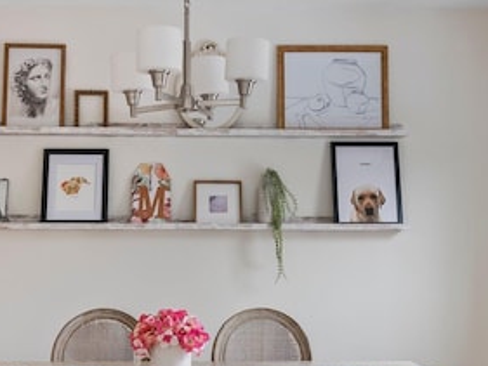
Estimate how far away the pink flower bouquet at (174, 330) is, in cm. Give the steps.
Endpoints: (130, 338), (209, 334)
True span ≈ 27.1 cm
Span in the image = √((209 - 130)² + (338 - 334)²) = 79 px
Focal length ≈ 780 px
Depth = focal length · true span / span in the image = 780 · 27.1 / 79 = 267.6 cm
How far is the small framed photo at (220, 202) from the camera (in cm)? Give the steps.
Endpoints: (193, 202), (242, 202)
True span ≈ 25.8 cm
Span in the image = 242 - 193 = 49 px
Depth = focal length · true span / span in the image = 780 · 25.8 / 49 = 410.7 cm
